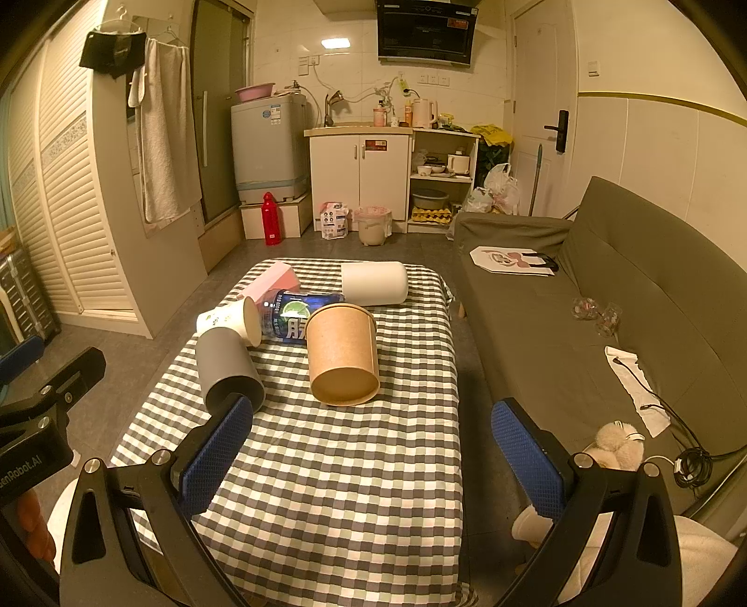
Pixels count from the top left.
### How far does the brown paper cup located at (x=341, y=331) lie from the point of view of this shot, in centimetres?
about 30 centimetres

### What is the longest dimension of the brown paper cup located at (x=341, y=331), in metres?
about 0.12 metres

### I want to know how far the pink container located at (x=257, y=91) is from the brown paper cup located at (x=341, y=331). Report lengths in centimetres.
about 216 centimetres

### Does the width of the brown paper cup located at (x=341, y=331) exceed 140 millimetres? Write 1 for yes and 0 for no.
0

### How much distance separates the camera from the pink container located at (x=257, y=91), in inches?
about 58 inches

